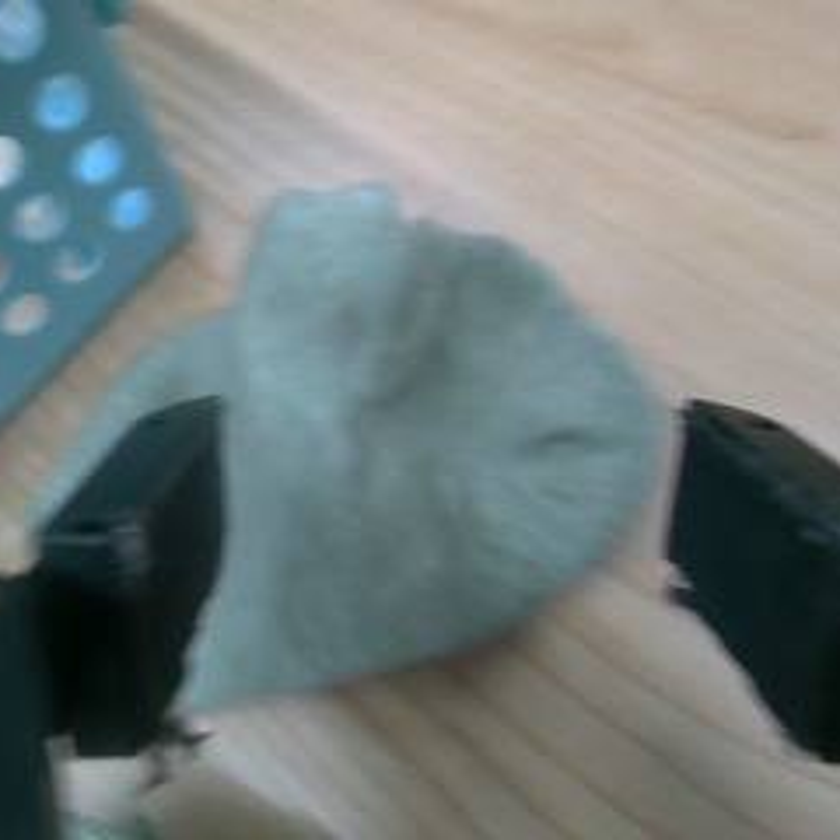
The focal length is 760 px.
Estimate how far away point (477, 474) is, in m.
0.151
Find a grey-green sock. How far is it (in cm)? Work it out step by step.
Pixel: (421, 435)
Edges: (193, 321), (503, 631)
Size in pixels = sqrt((503 - 193)^2 + (631 - 321)^2) = 438 px
Actual size: about 9.3 cm
Depth = focal length * actual size / size in pixels = 760 * 9.3 / 438 = 16.1 cm
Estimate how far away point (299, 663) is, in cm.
14.2
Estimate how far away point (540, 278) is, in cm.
16.2
